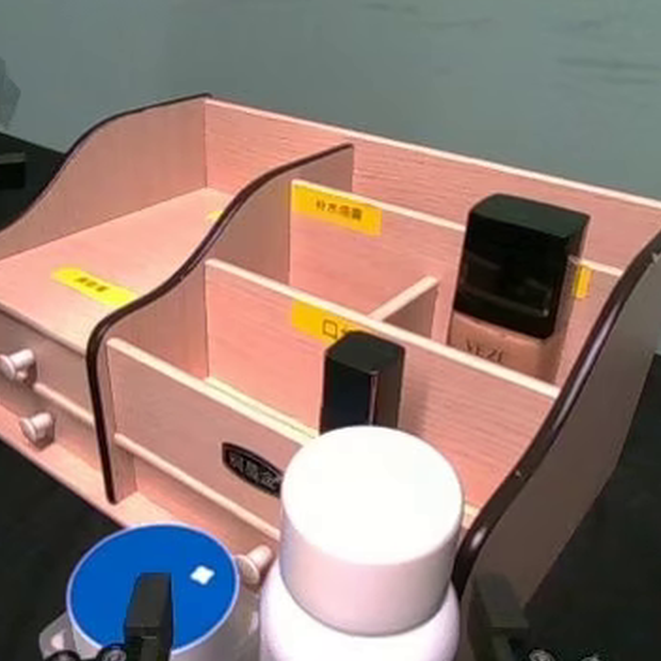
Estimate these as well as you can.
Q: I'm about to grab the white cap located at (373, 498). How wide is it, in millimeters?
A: 33 mm
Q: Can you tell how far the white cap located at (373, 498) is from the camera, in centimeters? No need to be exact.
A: 14 cm
